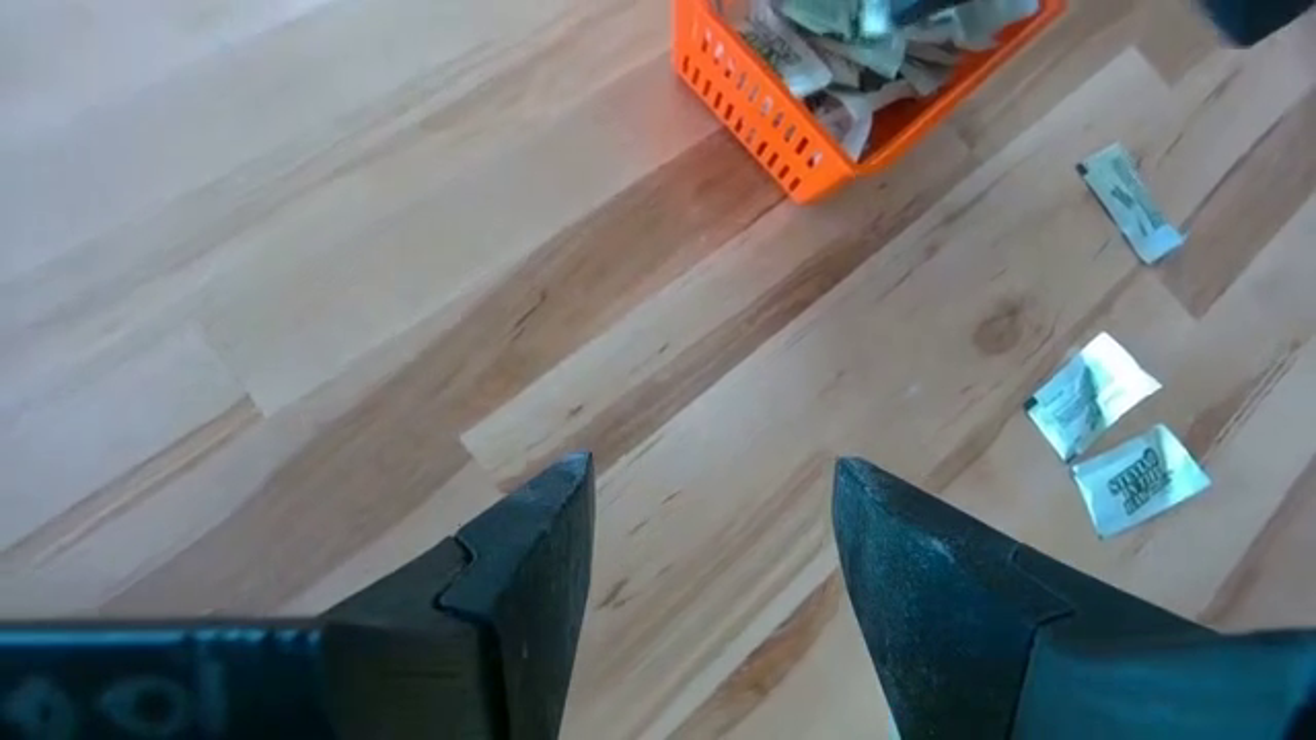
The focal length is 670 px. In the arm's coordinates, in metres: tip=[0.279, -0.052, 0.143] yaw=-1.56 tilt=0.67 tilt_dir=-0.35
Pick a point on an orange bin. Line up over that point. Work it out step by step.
Orange bin: at (728, 75)
Spot straight below the gripper: (583, 533)
Error right in the image ≈ 0.048 m
Error up in the image ≈ 0.179 m
Image right, in the arm's axes = (cos(yaw), sin(yaw)) = (cos(-1.56), sin(-1.56)) = (0.011, -1.000)
Image up, in the arm's axes = (-sin(yaw), cos(yaw)) = (1.000, 0.011)
Move = error right · image right + error up · image up = 0.048 · (0.011, -1.000) + 0.179 · (1.000, 0.011) = (0.180, -0.046) m
New position = tip + move = (0.279, -0.052) + (0.180, -0.046) = (0.459, -0.098) m
Distance to move = √(0.180² + (-0.046)²) = 0.186 m
Already lined up (within 0.02 m)? 0.186 ≥ 0.02, so no
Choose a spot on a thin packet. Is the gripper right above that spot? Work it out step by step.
Thin packet: at (1140, 479)
Spot straight below the gripper: (583, 533)
Error right in the image ≈ 0.256 m
Error up in the image ≈ 0.024 m
Image right, in the arm's axes = (cos(yaw), sin(yaw)) = (cos(-1.56), sin(-1.56)) = (0.011, -1.000)
Image up, in the arm's axes = (-sin(yaw), cos(yaw)) = (1.000, 0.011)
Move = error right · image right + error up · image up = 0.256 · (0.011, -1.000) + 0.024 · (1.000, 0.011) = (0.027, -0.256) m
New position = tip + move = (0.279, -0.052) + (0.027, -0.256) = (0.306, -0.308) m
Distance to move = √(0.027² + (-0.256)²) = 0.257 m
Lined up (within 0.02 m)? 0.257 ≥ 0.02, so no
